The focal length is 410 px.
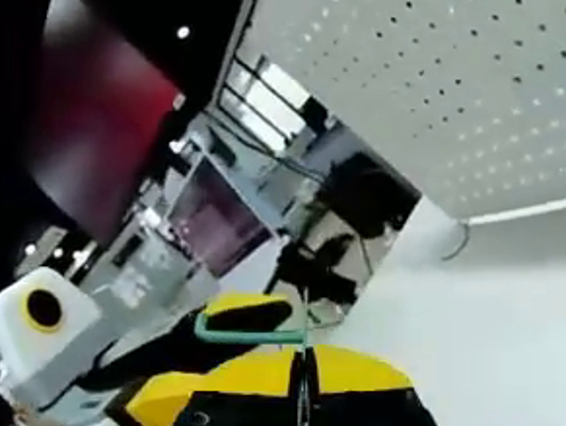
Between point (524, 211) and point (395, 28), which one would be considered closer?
point (395, 28)

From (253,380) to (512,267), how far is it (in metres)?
0.37

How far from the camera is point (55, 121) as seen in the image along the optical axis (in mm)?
819

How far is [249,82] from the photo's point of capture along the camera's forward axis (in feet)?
20.15

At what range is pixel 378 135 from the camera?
0.47 meters

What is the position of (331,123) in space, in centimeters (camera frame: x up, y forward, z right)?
(61.9, 280.0, 33.8)

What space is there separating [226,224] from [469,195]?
56.8cm

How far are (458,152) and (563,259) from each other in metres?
0.16

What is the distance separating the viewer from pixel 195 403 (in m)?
0.08

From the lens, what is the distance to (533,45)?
0.24 metres

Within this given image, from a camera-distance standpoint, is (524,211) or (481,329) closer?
(481,329)

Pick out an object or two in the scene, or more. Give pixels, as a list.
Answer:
- assembly (247, 339)

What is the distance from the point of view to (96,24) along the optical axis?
605mm

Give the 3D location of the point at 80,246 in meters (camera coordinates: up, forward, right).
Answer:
(-0.564, 5.577, -2.984)

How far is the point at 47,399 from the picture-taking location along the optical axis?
0.17 m

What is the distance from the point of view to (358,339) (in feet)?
1.83

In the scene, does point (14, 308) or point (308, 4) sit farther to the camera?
point (308, 4)

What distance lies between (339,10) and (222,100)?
21.659 ft
